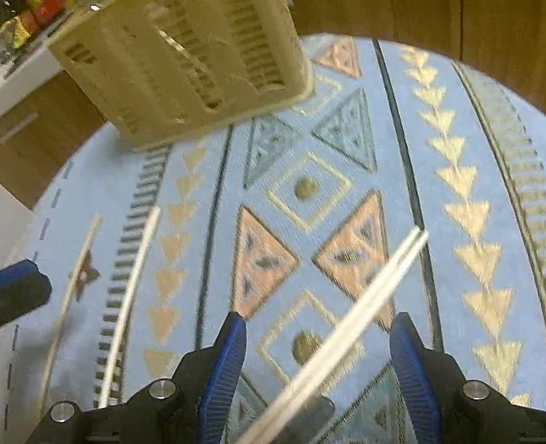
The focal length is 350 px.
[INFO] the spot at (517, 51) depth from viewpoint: 409 millimeters.
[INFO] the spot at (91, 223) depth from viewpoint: 298 millimeters.
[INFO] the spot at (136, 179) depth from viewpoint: 305 millimeters.
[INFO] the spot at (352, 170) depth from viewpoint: 221 millimeters.
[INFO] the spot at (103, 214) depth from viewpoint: 298 millimeters.
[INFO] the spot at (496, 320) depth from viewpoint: 142 millimeters.
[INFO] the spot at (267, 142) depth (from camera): 263 millimeters.
